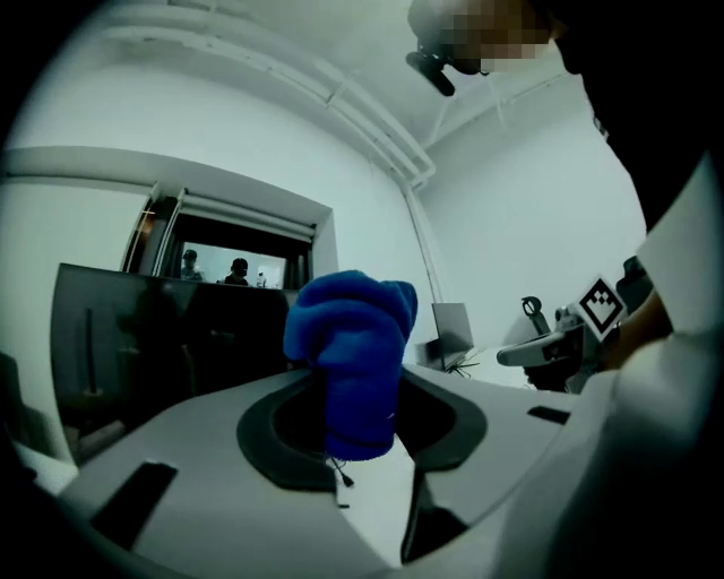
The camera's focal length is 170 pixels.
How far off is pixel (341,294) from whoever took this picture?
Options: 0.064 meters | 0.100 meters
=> 0.100 meters
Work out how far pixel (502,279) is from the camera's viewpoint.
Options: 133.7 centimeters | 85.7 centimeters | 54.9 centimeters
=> 133.7 centimeters
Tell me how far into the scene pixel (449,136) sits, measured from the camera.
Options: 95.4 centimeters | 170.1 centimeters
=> 170.1 centimeters
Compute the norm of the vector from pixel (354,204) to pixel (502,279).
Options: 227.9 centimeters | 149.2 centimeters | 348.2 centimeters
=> 149.2 centimeters
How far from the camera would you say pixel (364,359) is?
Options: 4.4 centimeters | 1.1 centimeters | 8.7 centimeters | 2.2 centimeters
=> 8.7 centimeters
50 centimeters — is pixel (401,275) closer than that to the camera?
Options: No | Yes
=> No
